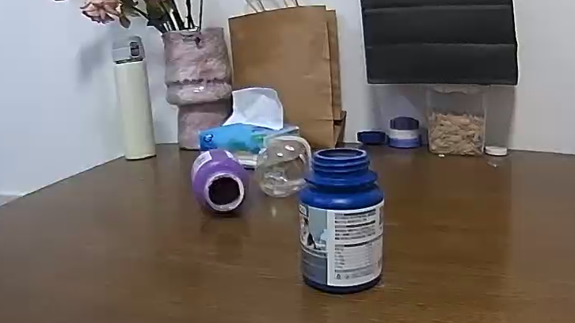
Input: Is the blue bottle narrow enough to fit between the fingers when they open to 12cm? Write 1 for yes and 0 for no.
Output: 1
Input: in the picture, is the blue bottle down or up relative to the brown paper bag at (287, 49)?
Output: down
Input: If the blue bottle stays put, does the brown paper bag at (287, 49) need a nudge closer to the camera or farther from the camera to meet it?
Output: closer
